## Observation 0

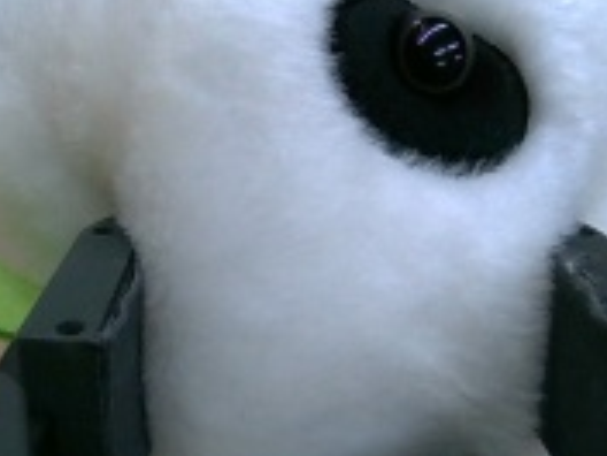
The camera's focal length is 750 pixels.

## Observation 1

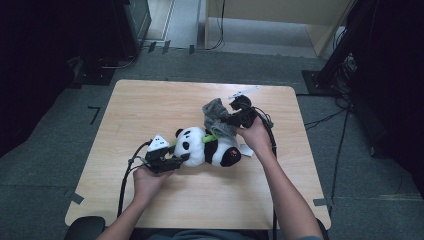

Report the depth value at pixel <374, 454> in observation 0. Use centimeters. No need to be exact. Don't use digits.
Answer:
eight centimetres
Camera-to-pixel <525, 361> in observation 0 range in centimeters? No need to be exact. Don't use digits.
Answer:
eight centimetres
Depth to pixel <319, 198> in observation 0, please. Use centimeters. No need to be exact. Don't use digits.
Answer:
seven centimetres
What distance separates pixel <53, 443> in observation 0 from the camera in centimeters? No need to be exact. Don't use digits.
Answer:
seven centimetres
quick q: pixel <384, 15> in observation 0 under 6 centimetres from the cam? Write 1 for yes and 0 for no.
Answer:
0
